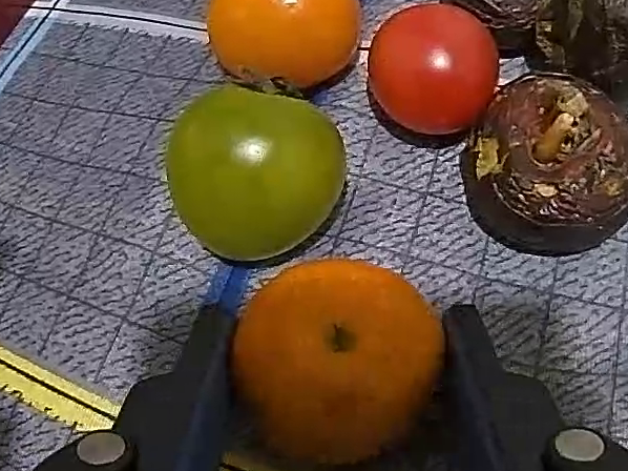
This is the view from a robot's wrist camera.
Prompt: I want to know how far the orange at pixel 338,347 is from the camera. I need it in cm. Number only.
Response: 9.9

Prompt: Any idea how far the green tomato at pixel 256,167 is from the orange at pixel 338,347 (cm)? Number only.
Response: 4.0

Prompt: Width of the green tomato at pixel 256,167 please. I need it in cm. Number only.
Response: 3.6

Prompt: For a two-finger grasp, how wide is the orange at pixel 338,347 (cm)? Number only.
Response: 3.5

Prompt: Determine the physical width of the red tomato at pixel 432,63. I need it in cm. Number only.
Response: 3.0

